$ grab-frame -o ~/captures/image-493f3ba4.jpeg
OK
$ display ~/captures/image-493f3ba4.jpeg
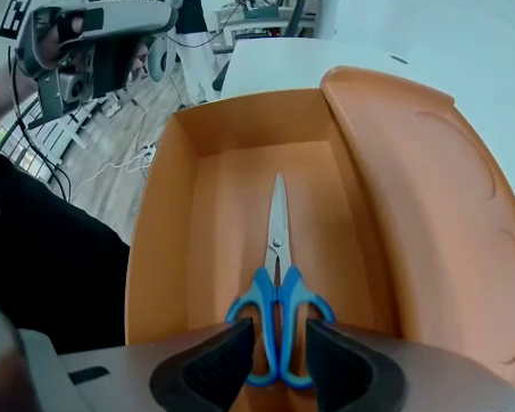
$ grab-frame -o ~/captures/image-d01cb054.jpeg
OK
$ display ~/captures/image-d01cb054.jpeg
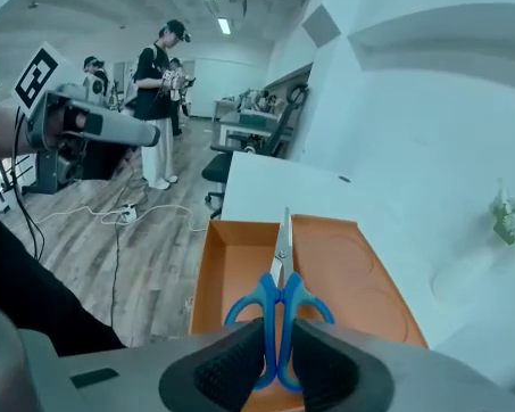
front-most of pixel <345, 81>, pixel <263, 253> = pixel <263, 253>
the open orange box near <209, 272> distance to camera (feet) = 0.8
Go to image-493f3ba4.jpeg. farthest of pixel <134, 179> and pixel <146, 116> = pixel <146, 116>
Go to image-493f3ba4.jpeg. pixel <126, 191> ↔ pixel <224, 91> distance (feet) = 4.9
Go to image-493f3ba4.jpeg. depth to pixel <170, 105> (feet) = 6.5
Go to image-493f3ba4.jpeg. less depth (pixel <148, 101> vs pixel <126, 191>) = pixel <126, 191>
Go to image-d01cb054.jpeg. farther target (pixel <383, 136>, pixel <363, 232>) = pixel <383, 136>
